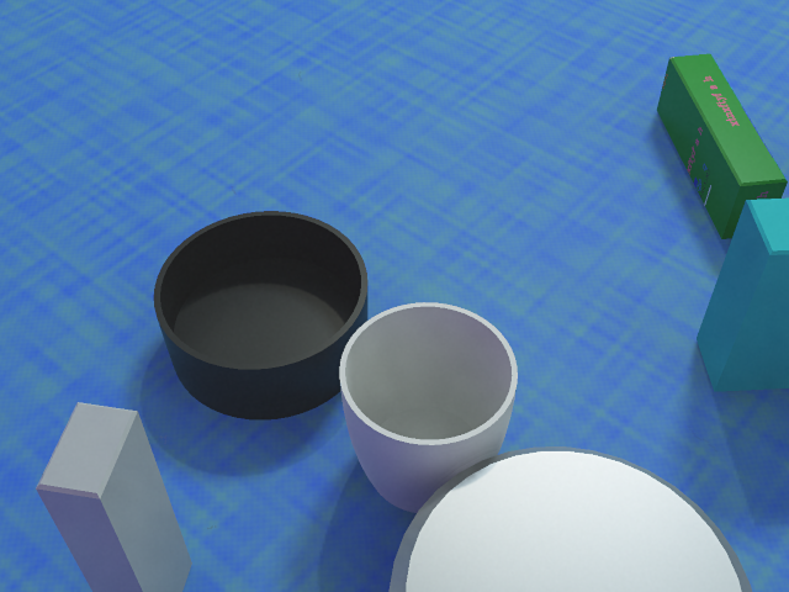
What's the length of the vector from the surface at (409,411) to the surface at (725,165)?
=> 5.6 inches.
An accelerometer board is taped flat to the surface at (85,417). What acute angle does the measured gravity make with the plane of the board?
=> 90°.
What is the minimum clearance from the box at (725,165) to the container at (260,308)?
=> 5.1 inches.
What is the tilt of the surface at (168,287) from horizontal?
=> 88°.
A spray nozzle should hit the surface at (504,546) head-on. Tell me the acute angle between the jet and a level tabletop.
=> 90°.
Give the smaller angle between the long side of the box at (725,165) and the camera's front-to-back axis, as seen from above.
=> 7°.
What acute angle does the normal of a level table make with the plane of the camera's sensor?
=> 48°.
